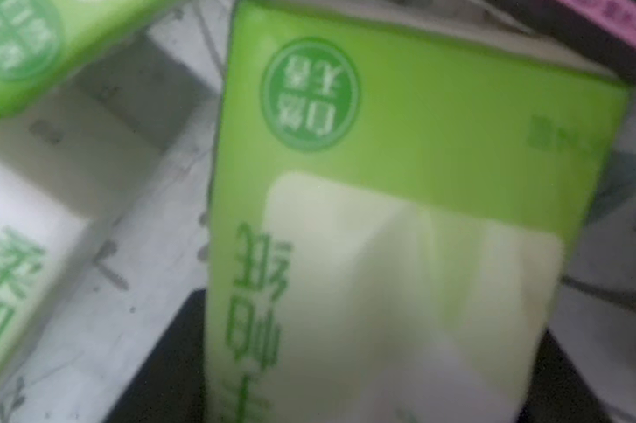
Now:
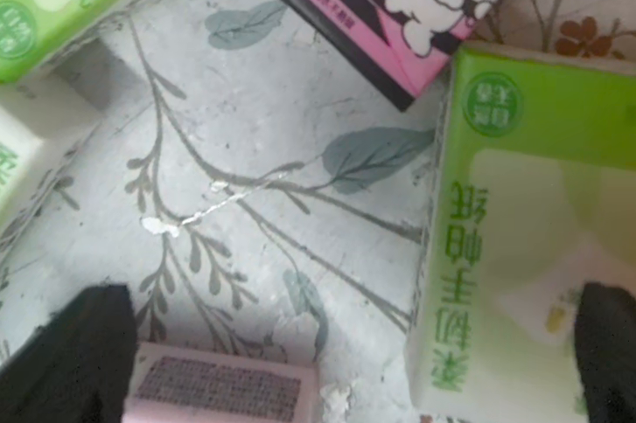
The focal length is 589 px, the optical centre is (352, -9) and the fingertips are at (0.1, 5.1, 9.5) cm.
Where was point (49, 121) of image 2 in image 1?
[93, 186]
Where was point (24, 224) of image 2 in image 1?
[42, 319]
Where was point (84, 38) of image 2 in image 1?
[131, 36]
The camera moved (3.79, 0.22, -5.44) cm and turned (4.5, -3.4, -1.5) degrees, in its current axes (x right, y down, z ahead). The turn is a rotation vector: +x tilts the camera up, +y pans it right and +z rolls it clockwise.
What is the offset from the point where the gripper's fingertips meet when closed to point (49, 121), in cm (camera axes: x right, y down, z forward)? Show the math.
Same point in image 1: (93, 186)
Lens distortion: small
With the camera's turn undone = (93, 186) rotated by (-4.5, 3.4, 1.5) degrees = (121, 227)
Parallax in y = 227 - 121 = 106 px
Pixels from centre = 227 - (-9) = 236 px
Depth = (focal length × move down - pixels from centre × move ahead) / parallax = (589 × 0.22 - 236 × (-5.44)) / 106 = (129.58 - (-1283.84)) / 106 = 1413.42 / 106 = 13.3 cm
Right of the camera ≈ -6.9 cm
Down from the camera ≈ 2.7 cm
Offset = (right, down, depth) - fingertips = (-6.9, 2.7, 13.3) - (0.1, 5.1, 9.5) = (-7.0, -2.4, 3.8) cm
Between the fingers? no
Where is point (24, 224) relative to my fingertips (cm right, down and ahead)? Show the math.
Same point in image 1: (42, 319)
Lens distortion: small
With the camera's turn undone = (42, 319) rotated by (-4.5, 3.4, 1.5) degrees = (63, 363)
Parallax in y = 363 - 224 = 139 px
Pixels from centre = 363 - (-9) = 372 px
Depth = (focal length × move down - pixels from centre × move ahead) / parallax = (589 × 0.22 - 372 × (-5.44)) / 139 = (129.58 - (-2023.68)) / 139 = 2153.26 / 139 = 15.5 cm
Right of the camera ≈ -8.7 cm
Down from the camera ≈ 5.7 cm
Offset = (right, down, depth) - fingertips = (-8.7, 5.7, 15.5) - (0.1, 5.1, 9.5) = (-8.8, 0.6, 6.0) cm
Between the fingers? no
